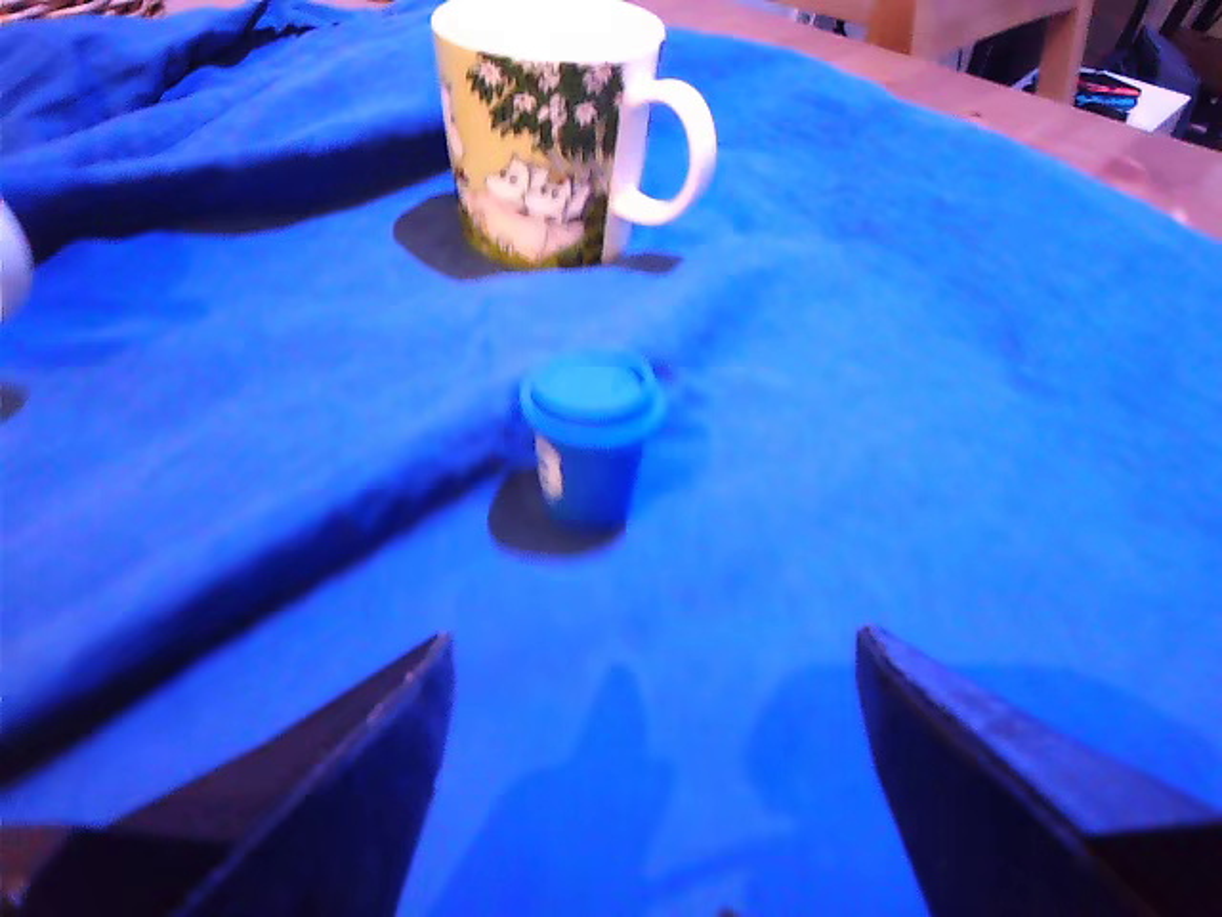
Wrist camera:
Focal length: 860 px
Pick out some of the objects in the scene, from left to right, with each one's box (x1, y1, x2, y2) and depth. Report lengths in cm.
blue cloth: [0, 8, 1222, 917], 29.5 cm
white round object: [0, 199, 32, 321], 22.7 cm
blue cloth: [0, 0, 445, 256], 35.1 cm
yellow floral mug: [432, 0, 716, 267], 29.5 cm
small blue cup: [519, 353, 666, 529], 20.5 cm

